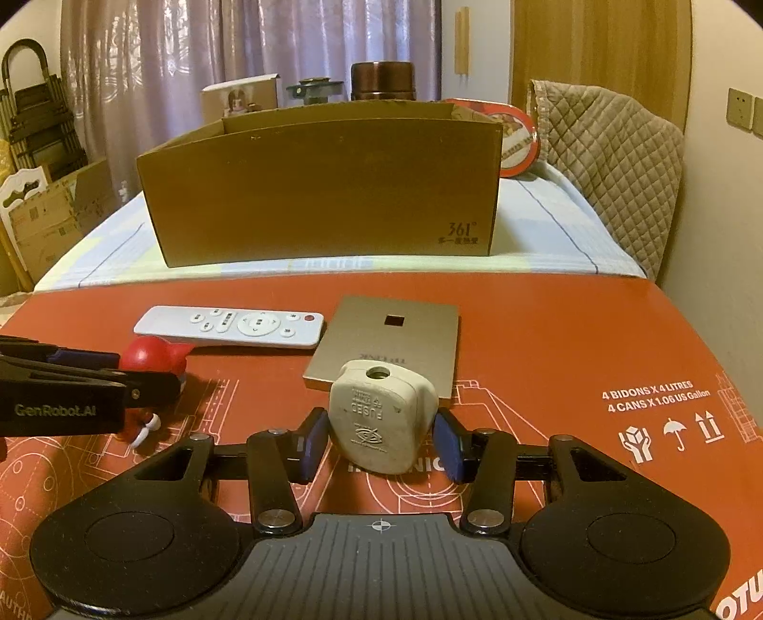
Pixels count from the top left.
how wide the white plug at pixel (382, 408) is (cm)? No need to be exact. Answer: about 4 centimeters
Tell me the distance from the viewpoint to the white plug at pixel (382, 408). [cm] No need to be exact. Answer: about 12 centimeters
